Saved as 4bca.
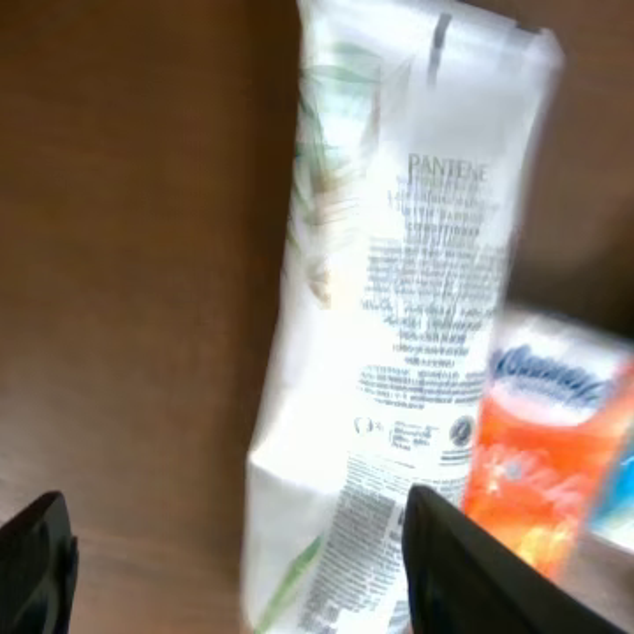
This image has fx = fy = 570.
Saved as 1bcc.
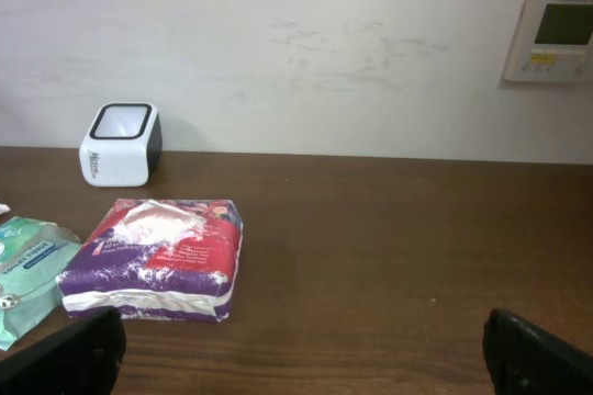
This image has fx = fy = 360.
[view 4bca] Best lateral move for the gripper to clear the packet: left.
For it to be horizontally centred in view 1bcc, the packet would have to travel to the right.
